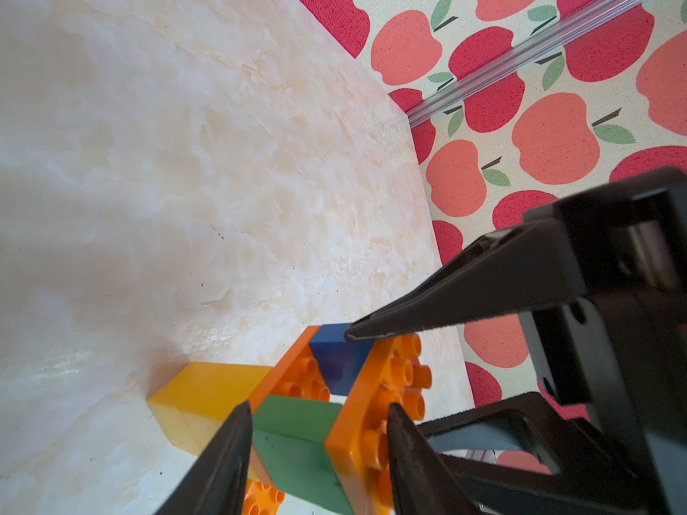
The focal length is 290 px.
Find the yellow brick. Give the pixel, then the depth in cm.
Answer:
[201, 392], 14.2 cm

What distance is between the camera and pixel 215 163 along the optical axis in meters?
0.23

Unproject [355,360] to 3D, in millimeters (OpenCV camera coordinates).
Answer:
(5, 42, 127)

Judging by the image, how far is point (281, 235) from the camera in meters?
0.28

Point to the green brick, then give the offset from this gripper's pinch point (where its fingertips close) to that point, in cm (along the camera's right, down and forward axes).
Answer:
[295, 422], offset (-0.7, 0.2, -0.1)

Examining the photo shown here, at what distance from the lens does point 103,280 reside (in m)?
0.15

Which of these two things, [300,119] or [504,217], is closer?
[300,119]

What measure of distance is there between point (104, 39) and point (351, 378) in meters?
0.26

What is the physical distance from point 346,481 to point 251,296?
0.17 meters

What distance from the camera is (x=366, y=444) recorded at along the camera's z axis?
86 millimetres

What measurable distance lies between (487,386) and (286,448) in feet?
2.44

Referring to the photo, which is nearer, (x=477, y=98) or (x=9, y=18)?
(x=9, y=18)

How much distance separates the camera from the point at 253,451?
0.10m

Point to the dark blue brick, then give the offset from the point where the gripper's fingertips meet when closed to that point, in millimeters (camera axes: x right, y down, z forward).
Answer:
(335,363), offset (5, -4, 36)

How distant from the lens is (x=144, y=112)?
190 mm

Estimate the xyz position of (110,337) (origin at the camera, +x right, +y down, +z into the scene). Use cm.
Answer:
(-12.9, 4.1, 14.8)

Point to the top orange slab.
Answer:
[370,392]

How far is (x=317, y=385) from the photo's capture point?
0.444 feet

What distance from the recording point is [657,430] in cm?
8.5

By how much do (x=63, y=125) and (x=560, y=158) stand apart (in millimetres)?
806

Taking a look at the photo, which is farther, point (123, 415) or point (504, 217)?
point (504, 217)
